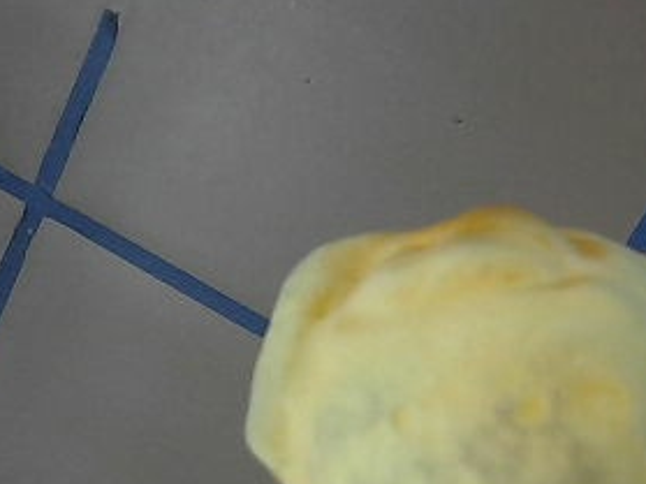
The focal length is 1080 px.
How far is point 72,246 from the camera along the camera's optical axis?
51.6cm

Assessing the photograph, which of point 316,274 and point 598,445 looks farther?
point 316,274

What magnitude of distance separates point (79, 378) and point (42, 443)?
0.042 m

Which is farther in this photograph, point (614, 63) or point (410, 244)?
point (614, 63)

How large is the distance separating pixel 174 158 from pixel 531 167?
6.27 inches

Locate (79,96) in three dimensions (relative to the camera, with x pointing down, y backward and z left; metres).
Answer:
(-0.065, -0.497, 0.108)

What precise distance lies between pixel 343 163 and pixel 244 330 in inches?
3.68

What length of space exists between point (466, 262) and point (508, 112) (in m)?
0.310

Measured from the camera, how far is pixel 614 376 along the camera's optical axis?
0.142 metres

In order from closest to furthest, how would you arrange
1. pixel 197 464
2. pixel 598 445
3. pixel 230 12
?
1. pixel 598 445
2. pixel 230 12
3. pixel 197 464

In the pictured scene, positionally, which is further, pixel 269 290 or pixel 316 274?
pixel 269 290

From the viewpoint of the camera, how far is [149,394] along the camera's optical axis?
52.5 centimetres

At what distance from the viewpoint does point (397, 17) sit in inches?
17.83

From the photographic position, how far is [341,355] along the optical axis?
154 mm

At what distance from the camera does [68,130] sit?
502 millimetres

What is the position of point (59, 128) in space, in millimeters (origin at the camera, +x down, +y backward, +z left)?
(-51, -503, 118)

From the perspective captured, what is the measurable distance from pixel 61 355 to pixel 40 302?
2.8 cm

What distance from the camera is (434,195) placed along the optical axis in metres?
0.467

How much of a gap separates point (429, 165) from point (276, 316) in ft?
0.974

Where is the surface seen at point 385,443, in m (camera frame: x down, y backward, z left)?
(0.027, -0.145, -0.008)

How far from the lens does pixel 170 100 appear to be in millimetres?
487

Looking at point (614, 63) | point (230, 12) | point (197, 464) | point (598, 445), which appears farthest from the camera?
point (197, 464)

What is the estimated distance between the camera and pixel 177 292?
509 mm
